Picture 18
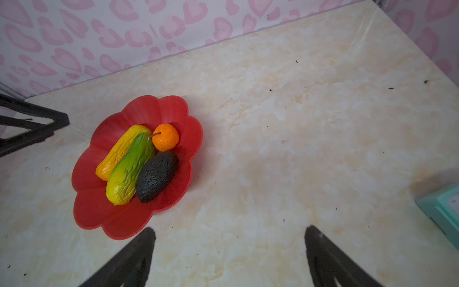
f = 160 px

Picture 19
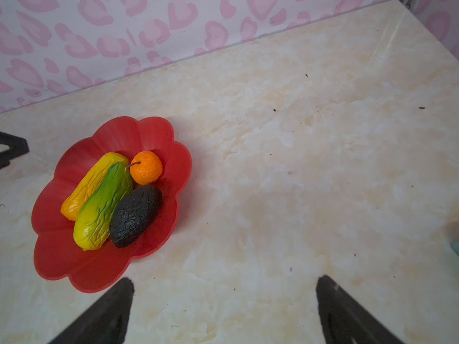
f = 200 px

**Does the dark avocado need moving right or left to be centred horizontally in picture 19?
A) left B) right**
B

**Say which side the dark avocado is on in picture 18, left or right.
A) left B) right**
A

